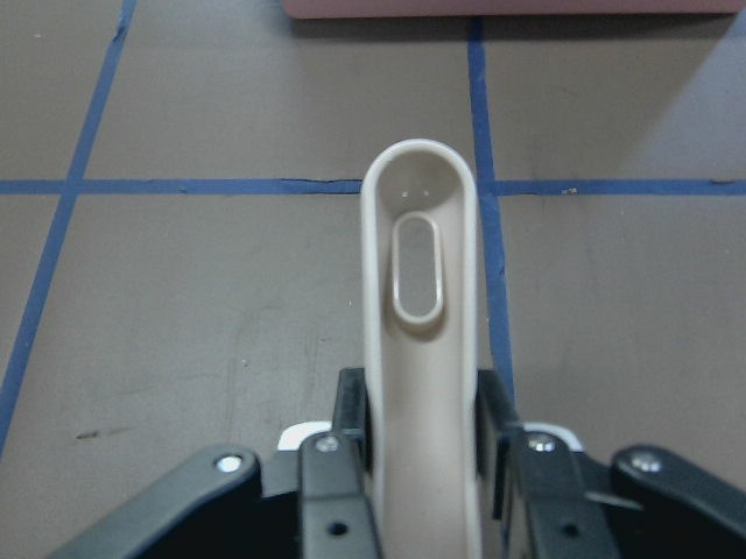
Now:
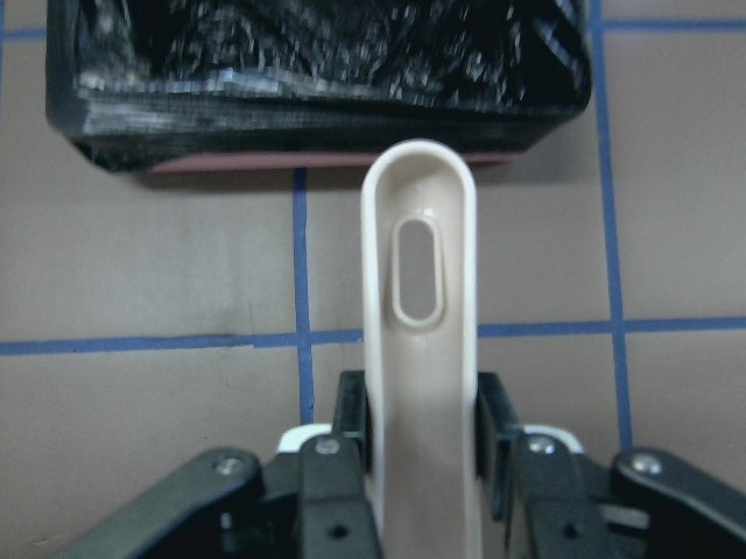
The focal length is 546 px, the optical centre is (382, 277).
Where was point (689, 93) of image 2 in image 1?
out of view
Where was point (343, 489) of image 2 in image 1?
on the gripper
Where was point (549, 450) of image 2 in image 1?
on the gripper
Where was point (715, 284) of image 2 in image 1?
out of view
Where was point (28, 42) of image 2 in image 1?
out of view
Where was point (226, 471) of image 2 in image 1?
on the gripper
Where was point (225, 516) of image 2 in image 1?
on the gripper
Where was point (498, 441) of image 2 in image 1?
on the gripper
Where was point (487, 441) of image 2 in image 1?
on the gripper
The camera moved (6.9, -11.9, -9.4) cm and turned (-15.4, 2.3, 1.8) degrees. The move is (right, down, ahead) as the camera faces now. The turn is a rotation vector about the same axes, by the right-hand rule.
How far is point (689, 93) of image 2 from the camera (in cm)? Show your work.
Same point in image 1: out of view, so can't triangulate
Depth by eye ≈ 38.7 cm
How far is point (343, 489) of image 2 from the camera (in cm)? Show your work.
Same point in image 1: it moves with the camera, so can't triangulate
Depth by eye ≈ 8.9 cm
